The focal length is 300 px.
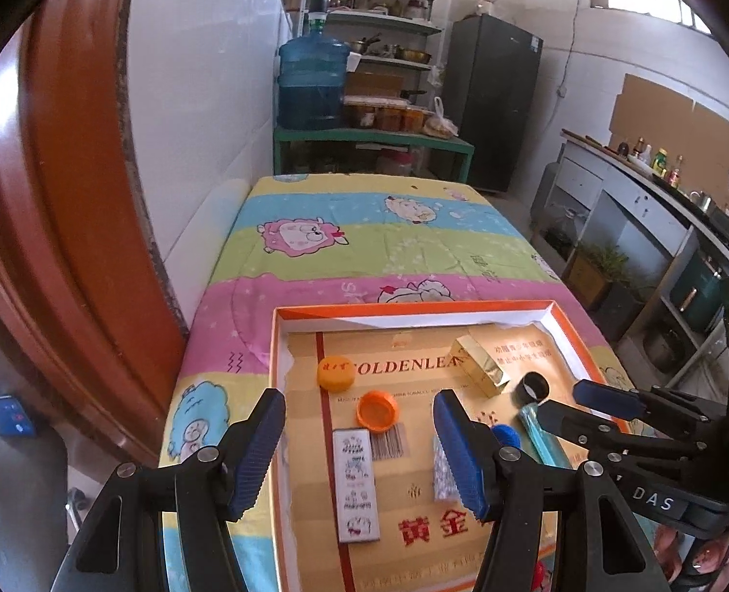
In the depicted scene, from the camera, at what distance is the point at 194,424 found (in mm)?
185

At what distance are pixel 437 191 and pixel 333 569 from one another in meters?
0.636

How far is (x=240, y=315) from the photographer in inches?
10.94

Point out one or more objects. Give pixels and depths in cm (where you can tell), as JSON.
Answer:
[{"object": "dark fridge", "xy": [494, 100], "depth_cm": 169.9}, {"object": "orange-rimmed cardboard tray", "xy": [418, 308], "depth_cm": 26.9}, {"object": "quilt-covered table", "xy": [367, 236], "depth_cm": 41.3}, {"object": "gold box", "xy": [480, 365], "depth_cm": 23.3}, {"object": "black cap", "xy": [532, 387], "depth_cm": 22.4}, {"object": "counter", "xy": [658, 217]}]

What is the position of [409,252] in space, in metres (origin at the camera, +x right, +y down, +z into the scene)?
(0.059, -0.058, 0.391)

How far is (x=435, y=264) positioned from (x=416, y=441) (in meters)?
0.238

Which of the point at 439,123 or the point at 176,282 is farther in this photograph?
the point at 439,123

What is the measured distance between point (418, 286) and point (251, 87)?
55.9 cm

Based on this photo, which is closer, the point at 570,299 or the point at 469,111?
the point at 570,299

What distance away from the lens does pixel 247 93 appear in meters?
0.477

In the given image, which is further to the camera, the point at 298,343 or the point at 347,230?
the point at 347,230

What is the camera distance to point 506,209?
79.75 inches

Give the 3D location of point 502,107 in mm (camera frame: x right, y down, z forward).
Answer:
(1022, -1423, 1736)

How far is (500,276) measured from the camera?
0.378m

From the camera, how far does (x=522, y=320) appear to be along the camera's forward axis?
0.988 feet

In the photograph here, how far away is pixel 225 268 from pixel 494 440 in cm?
34.2

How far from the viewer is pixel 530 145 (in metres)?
1.956

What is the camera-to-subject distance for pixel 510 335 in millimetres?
291
